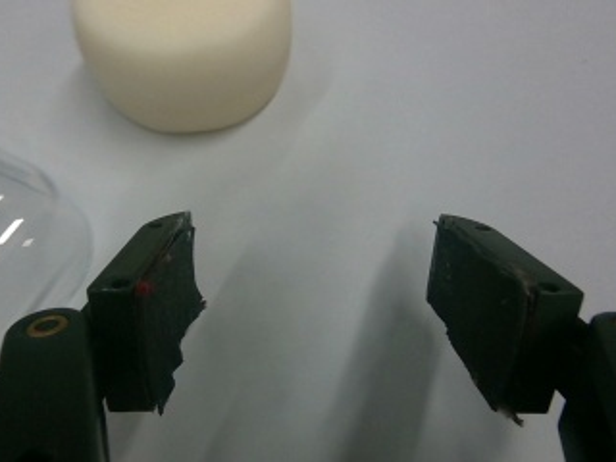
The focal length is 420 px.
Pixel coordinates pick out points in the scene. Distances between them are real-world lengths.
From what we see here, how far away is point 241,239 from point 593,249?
0.102 m

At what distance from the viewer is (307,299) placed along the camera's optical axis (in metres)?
0.115

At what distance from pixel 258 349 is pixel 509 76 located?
0.428 feet

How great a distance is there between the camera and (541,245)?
126mm

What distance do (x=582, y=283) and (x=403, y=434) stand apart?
0.216 feet

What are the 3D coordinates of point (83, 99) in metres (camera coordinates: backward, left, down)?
(-0.144, 0.081, -0.048)

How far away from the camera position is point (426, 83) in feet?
0.503

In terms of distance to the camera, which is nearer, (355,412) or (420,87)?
(355,412)

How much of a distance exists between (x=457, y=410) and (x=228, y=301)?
0.210 feet

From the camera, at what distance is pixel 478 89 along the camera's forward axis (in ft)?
0.501

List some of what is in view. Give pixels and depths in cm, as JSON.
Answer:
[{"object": "soap", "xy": [185, 58], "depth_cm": 10.6}]

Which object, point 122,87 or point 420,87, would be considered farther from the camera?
point 420,87

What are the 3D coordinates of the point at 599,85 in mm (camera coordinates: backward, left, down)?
(-156, -103, -52)

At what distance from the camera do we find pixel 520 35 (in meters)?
0.166

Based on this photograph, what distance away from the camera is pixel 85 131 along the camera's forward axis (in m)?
0.138

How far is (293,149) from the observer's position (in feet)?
0.454

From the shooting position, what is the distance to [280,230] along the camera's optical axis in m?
0.124

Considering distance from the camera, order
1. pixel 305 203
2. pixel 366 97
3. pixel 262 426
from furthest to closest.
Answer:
1. pixel 366 97
2. pixel 305 203
3. pixel 262 426
